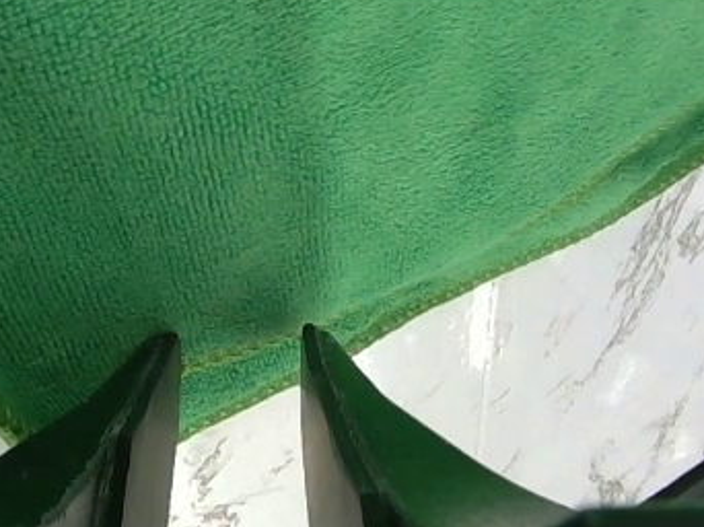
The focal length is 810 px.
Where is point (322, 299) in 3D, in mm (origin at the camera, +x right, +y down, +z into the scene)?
(-6, 7, 158)

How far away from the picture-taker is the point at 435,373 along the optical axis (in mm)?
209

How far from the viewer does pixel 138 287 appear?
0.439ft

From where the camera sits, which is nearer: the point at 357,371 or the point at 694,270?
the point at 357,371

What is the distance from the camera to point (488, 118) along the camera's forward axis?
161 mm

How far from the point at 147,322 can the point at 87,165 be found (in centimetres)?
3.3

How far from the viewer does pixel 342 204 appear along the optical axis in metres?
0.150

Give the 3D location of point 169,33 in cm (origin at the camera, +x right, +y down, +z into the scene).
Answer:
(-2.7, -3.4, 11.5)

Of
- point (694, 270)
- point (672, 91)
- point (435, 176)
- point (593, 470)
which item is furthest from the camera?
point (593, 470)

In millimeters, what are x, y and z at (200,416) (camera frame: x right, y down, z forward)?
(-30, 30, 156)

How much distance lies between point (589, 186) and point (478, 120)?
0.148 feet

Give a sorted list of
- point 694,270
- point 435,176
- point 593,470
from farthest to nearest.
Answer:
point 593,470 → point 694,270 → point 435,176

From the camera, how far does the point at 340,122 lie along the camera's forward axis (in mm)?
141

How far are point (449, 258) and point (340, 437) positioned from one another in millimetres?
83

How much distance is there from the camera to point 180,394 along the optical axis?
149mm

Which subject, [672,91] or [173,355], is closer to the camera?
[173,355]

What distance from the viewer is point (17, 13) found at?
101mm

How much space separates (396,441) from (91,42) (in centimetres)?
6.7

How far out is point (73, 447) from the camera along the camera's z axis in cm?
8.9

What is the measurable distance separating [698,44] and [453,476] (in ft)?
0.464

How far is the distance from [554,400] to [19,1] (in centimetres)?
20.1

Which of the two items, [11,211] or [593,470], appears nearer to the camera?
[11,211]

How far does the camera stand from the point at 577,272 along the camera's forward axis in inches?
8.86
